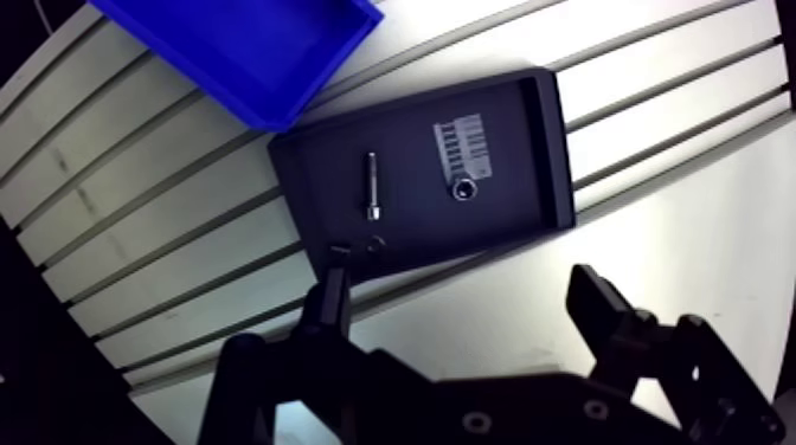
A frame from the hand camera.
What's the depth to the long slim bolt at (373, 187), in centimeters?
33.8 centimeters

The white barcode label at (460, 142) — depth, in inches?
13.1 inches

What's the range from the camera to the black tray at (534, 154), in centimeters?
33.3 centimeters

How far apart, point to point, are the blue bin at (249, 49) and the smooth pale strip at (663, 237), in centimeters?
38.8 centimeters

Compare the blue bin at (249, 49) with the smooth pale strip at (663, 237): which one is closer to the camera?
the blue bin

